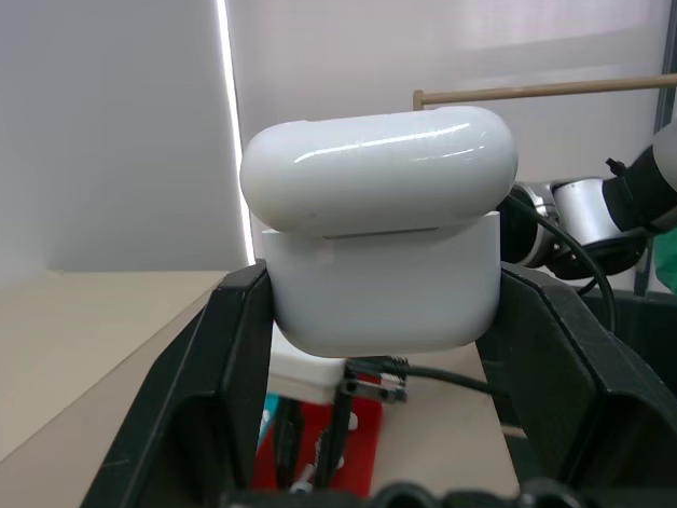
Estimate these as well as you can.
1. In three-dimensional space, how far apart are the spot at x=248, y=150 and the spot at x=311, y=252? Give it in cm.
They're about 2.4 centimeters apart.
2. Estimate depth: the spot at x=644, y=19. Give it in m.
Close to 0.936 meters.
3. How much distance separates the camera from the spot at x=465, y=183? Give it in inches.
Roughly 2.9 inches.
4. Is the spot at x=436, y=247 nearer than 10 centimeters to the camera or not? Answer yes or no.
Yes
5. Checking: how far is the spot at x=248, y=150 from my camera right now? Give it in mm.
Somewhere near 80 millimeters.
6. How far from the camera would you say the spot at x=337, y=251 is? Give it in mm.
About 87 millimeters.
